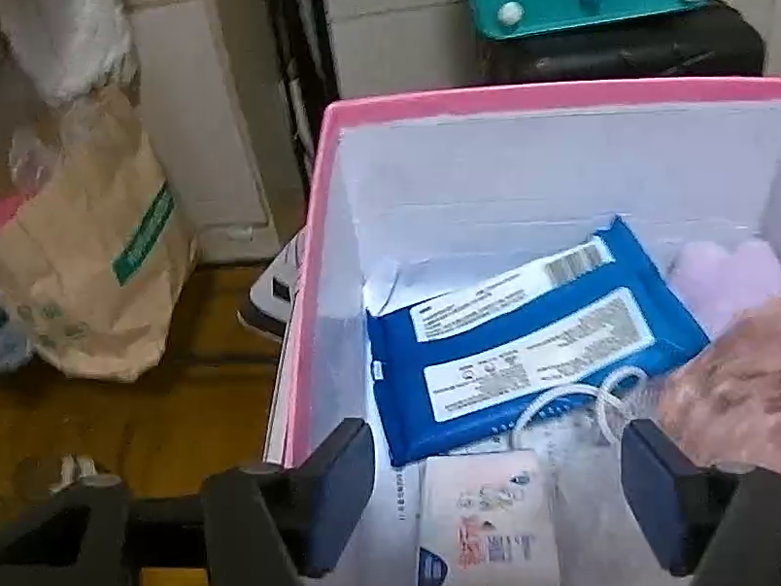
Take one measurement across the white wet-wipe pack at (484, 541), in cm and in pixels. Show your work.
Real size ≈ 4.2 cm
Edges: (418, 541), (556, 541)
Size in pixels = 556 − 418 = 138 px
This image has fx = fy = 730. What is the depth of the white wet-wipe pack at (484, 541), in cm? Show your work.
Distance = focal length × real size / size in pixels = 730 × 4.2 / 138 = 22.2 cm
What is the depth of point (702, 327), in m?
0.281
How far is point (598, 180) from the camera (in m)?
0.304
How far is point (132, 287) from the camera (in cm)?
88.9
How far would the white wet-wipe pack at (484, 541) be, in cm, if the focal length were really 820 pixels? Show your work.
Distance = focal length × real size / size in pixels = 820 × 4.2 / 138 = 25.0 cm
